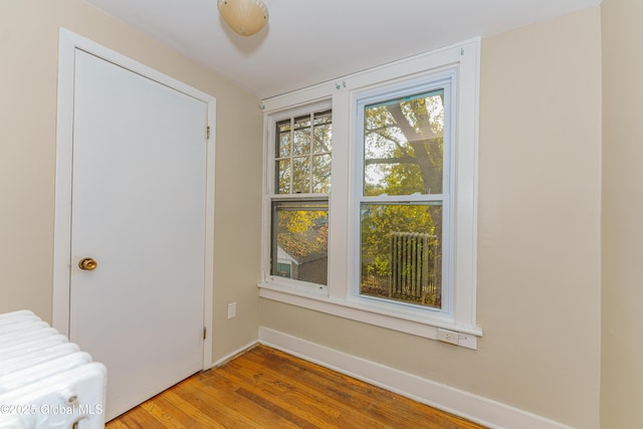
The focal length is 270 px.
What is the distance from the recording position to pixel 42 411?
581 mm

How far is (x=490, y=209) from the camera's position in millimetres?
1560

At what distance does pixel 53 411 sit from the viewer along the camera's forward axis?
593 mm

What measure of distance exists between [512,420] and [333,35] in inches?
95.7

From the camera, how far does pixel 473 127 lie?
1.58 metres

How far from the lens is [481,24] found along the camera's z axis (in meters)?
1.49

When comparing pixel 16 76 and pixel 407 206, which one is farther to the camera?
pixel 407 206

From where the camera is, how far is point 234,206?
2207mm

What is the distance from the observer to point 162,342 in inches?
69.0

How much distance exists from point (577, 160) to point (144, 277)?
8.22ft

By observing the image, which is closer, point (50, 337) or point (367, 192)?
point (50, 337)

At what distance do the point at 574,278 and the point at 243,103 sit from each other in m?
2.50

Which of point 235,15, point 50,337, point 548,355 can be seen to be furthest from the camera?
point 548,355

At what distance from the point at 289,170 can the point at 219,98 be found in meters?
0.79

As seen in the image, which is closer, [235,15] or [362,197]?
[235,15]

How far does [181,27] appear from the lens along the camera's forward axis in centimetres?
157

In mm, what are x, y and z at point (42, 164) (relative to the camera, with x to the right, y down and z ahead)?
(-1317, -237, 1266)

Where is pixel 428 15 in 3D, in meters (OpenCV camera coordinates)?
(0.58, -1.08, 1.45)

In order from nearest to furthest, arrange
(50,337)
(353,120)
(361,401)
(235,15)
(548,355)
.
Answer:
(50,337), (235,15), (548,355), (361,401), (353,120)

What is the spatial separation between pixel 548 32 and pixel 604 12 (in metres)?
0.21

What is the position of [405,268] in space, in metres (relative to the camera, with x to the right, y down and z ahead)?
(0.59, 0.38, 1.87)

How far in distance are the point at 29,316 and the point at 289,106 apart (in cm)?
204

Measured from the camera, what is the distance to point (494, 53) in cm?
155
